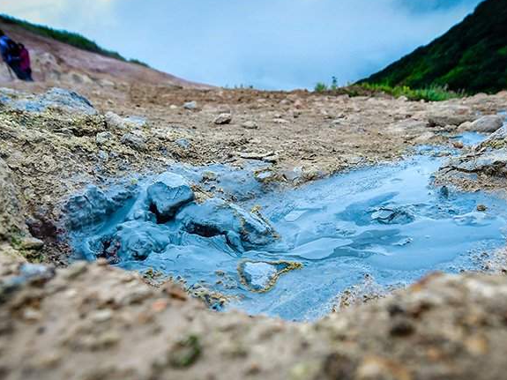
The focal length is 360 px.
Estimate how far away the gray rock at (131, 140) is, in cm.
403.1
